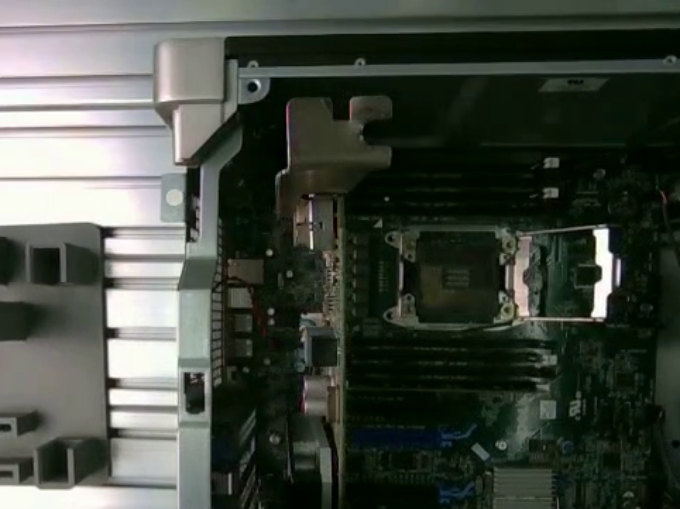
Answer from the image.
To fit around the silver bracket at pixel (193, 76), the fingers should spread 4.0 centimetres.
From one end to the other, the silver bracket at pixel (193, 76) is roughly 5.7 centimetres.
As far as I can tell, the silver bracket at pixel (193, 76) is 26.1 centimetres from the camera.
From the viewpoint of this photo, the square processor socket is 40.1 centimetres away.
